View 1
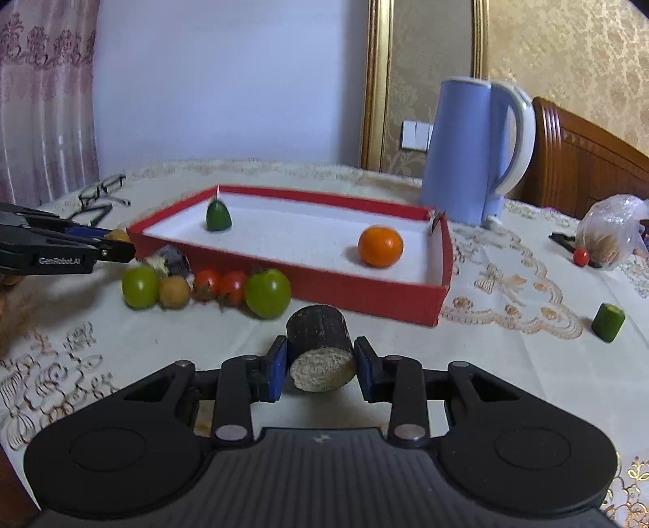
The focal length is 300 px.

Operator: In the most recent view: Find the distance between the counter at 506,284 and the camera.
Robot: Around 273 millimetres.
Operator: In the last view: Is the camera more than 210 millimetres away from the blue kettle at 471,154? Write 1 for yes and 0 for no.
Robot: 1
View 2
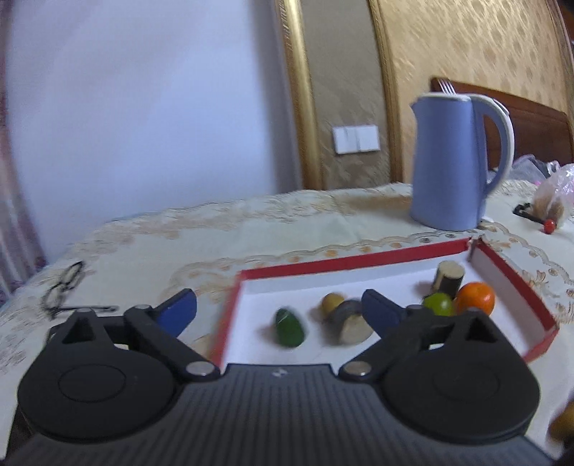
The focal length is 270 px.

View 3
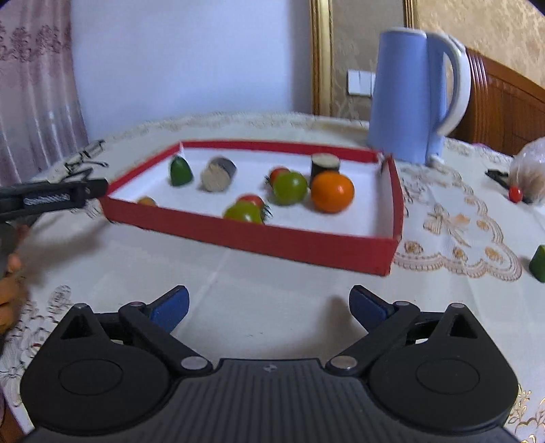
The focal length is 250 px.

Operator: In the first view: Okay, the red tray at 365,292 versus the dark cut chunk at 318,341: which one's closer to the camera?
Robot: The dark cut chunk.
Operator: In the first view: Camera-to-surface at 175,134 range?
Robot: Around 1032 millimetres.
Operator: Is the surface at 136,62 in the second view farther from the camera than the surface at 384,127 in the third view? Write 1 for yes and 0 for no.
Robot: 1
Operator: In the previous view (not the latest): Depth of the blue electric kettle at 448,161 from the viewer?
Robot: Around 360 millimetres.
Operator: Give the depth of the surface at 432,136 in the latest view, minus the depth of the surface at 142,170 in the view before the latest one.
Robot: -542 millimetres.
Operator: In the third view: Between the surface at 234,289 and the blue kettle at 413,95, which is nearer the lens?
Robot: The surface at 234,289.
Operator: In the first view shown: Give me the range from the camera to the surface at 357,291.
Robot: Around 216 millimetres.
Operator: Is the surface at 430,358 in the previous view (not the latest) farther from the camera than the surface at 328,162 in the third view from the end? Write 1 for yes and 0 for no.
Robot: 0
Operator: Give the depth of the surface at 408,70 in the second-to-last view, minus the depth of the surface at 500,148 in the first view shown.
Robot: 491 millimetres.
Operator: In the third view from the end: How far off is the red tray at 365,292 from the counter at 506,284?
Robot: Around 173 millimetres.
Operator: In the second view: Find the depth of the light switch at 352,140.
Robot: Around 880 millimetres.
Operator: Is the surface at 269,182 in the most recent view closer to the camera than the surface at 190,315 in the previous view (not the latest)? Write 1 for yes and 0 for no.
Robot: 0
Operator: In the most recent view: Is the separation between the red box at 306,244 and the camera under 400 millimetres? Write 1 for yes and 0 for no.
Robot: 1
